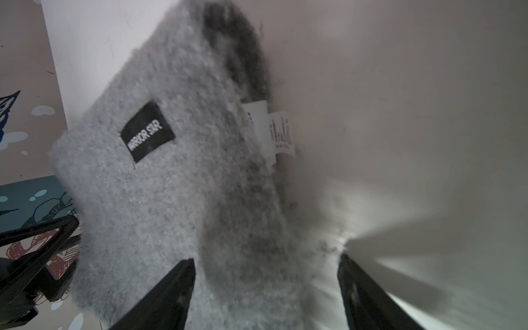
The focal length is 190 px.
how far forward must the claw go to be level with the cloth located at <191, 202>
about 0.018 metres
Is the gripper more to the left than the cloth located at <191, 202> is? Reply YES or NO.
NO
